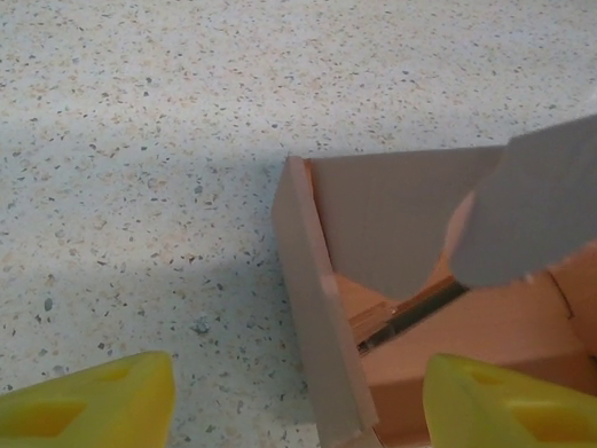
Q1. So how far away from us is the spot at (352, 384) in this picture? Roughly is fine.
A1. Close to 5 inches.

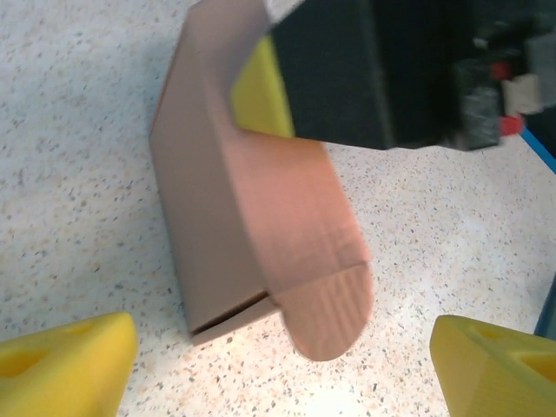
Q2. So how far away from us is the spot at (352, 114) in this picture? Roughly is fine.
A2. Close to 4 inches.

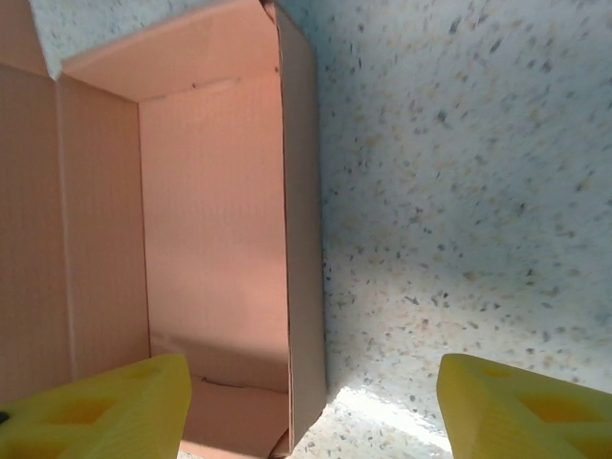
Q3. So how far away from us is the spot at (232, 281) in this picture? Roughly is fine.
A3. Close to 7 inches.

